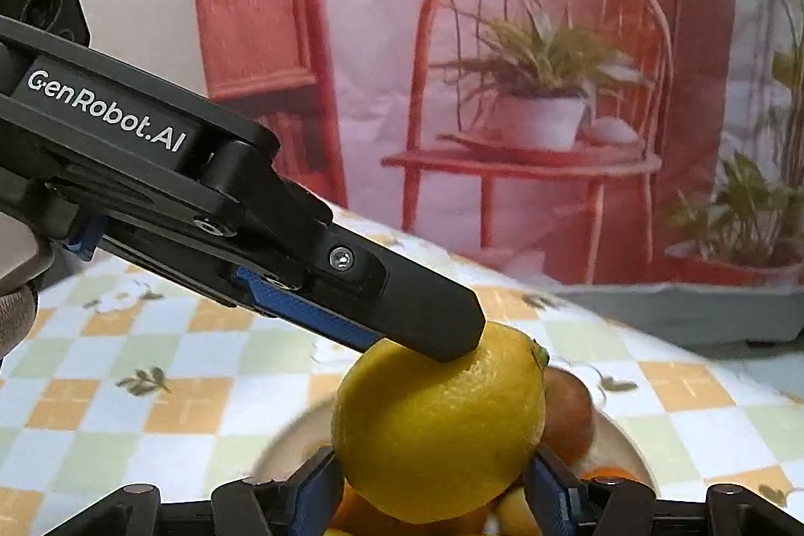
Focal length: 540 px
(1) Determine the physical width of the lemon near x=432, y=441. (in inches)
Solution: approx. 2.0 in
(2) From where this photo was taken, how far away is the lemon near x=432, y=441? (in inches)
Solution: approx. 4.6 in
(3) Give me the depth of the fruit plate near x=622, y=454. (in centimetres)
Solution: approx. 25.3 cm
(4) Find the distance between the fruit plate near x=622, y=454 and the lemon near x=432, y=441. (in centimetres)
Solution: approx. 16.9 cm
